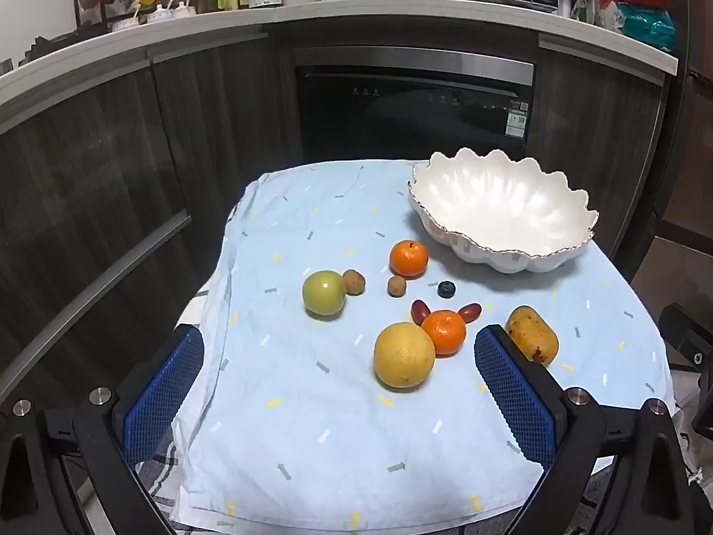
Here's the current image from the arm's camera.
**The green apple located at (323, 290): how wide?**
About 4.3 cm across.

**Tell me the distance from the camera to the light blue cloth located at (293, 445).**
The light blue cloth located at (293, 445) sits about 22.9 cm away.

